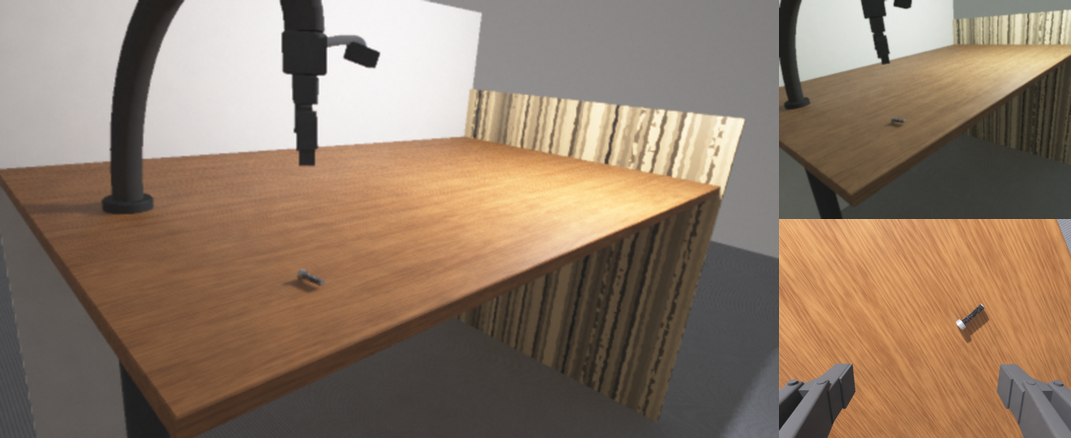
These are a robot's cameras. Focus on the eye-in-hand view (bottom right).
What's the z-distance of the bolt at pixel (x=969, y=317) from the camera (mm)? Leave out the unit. 296
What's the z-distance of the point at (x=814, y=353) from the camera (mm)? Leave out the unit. 324
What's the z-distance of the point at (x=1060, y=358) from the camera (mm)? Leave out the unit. 320
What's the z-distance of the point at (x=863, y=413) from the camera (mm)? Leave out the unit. 350
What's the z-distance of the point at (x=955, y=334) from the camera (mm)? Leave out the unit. 313
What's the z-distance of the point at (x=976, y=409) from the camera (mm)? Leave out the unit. 346
